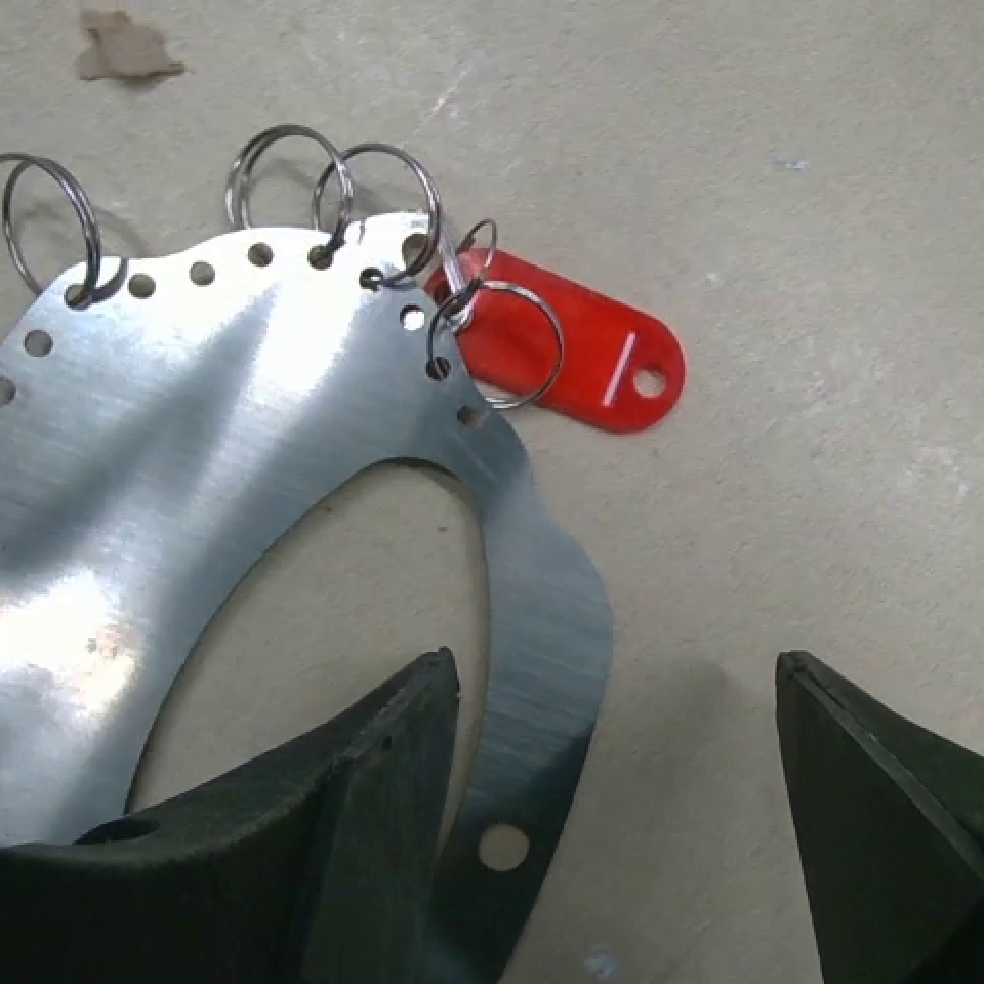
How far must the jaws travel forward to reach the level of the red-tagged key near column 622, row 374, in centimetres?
Still 5.1 cm.
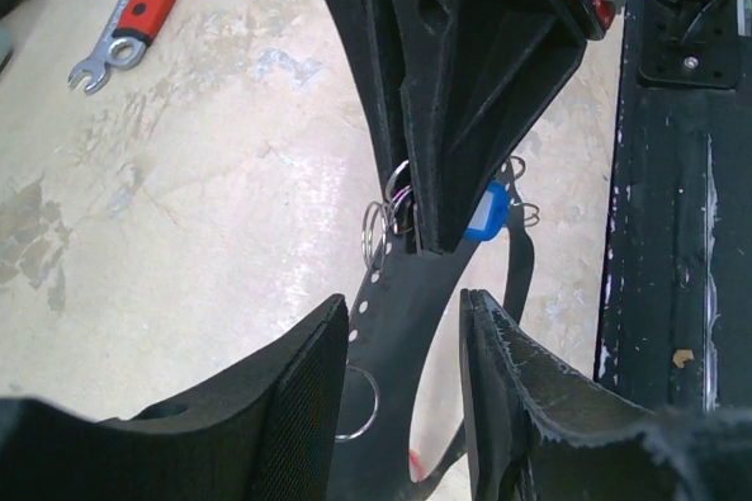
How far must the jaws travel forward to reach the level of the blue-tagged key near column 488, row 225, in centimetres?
Still 4.7 cm.
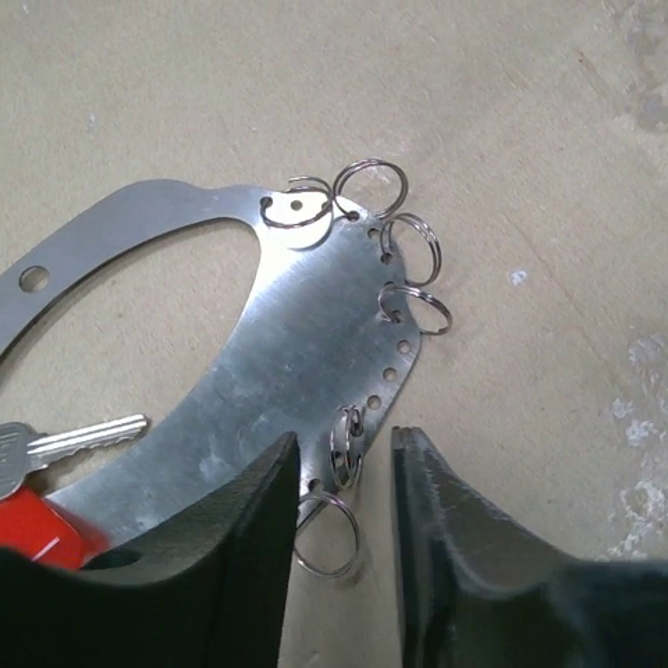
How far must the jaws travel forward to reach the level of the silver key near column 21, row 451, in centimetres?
Still 0.7 cm.
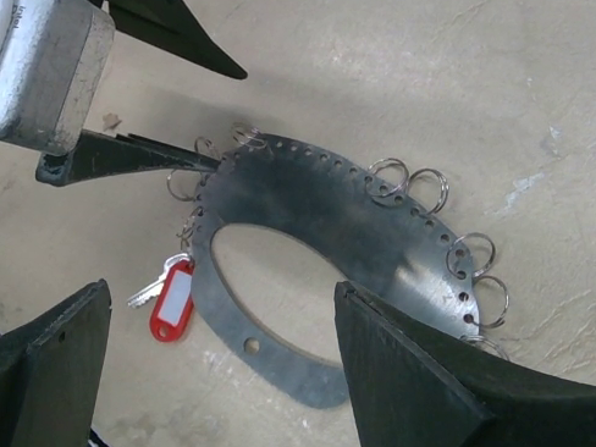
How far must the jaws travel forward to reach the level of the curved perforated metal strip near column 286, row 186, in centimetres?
Still 13.5 cm.
